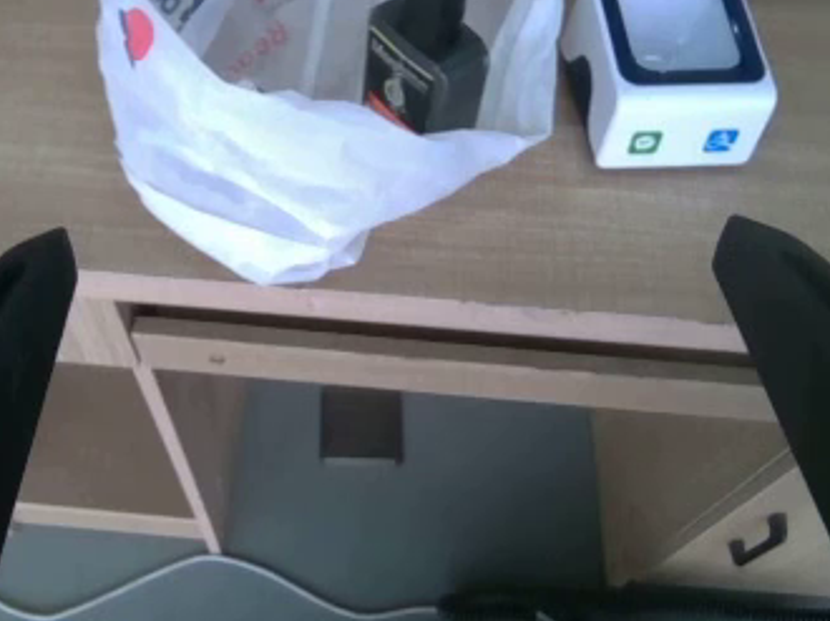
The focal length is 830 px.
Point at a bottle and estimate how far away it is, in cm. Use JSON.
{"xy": [423, 49], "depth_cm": 41.0}
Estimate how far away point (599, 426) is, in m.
1.116
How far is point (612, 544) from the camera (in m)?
1.041
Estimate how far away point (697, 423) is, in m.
0.821
